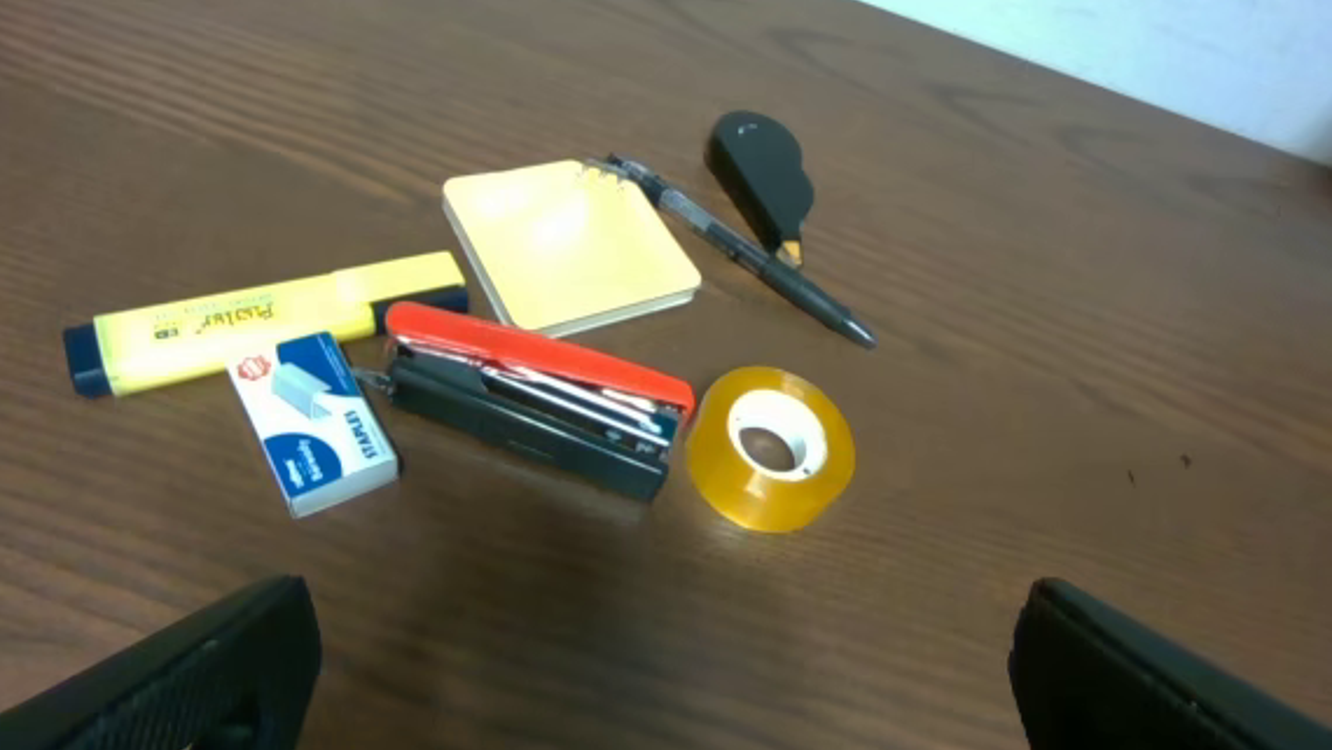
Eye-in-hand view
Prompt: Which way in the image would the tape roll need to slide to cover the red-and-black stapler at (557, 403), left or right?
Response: left

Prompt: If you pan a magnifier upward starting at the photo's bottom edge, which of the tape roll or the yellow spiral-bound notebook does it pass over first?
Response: the tape roll

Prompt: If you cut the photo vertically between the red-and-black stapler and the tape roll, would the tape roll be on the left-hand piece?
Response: no

